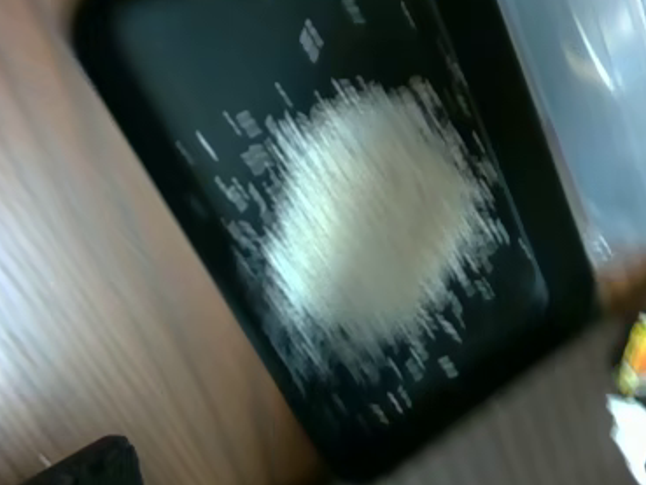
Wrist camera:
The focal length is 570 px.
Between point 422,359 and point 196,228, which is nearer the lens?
point 196,228
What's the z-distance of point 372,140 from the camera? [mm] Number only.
304
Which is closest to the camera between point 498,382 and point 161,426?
point 161,426
